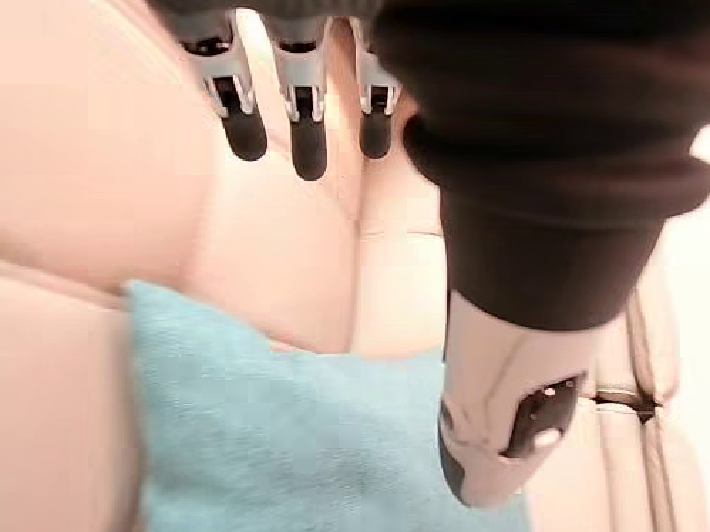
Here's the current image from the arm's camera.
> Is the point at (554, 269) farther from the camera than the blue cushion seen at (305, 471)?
no
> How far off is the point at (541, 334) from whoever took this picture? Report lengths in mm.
84mm
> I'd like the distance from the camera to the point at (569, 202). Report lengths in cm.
6.3cm
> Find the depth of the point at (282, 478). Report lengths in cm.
28.7cm
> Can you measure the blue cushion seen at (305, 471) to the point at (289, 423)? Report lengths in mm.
32mm
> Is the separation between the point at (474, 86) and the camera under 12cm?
yes
